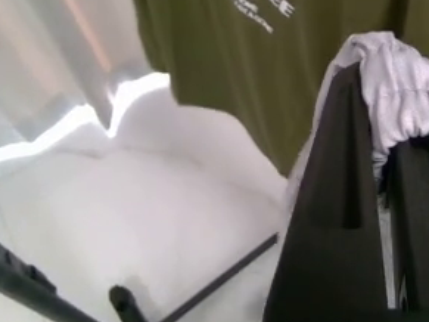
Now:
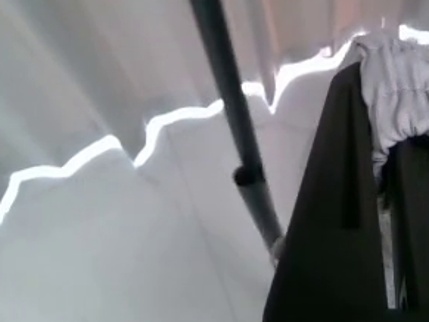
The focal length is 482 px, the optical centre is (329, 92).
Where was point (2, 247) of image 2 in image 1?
out of view
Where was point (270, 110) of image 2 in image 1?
[108, 135]
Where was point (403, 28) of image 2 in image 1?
hidden
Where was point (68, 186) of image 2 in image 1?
out of view
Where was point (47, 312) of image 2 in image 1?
out of view
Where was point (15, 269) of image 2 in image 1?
out of view
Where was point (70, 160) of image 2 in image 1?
out of view
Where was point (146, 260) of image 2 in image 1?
out of view
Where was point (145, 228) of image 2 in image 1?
out of view
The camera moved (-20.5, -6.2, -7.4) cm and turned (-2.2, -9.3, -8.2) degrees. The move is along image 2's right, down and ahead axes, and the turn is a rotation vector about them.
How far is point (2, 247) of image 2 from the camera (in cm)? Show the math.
Same point in image 1: out of view, so can't triangulate
Depth by eye ≈ 121.9 cm
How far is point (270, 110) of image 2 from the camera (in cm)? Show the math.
Same point in image 1: (108, 135)
Lens distortion: small
Without the rotation = (108, 135) rotated by (2.2, 9.3, 8.2) degrees = (195, 90)
Disparity in x = 195 - 270 = -75 px
Pixels from centre = 195 - 329 = -134 px
Depth = (focal length * move right - pixels from centre * move ahead) / disparity = (482 * (-20.5) - (-134) * (-7.4)) / (-75) = (-9881 - 991.6) / (-75) = -10872.6 / (-75) = 145.0 cm
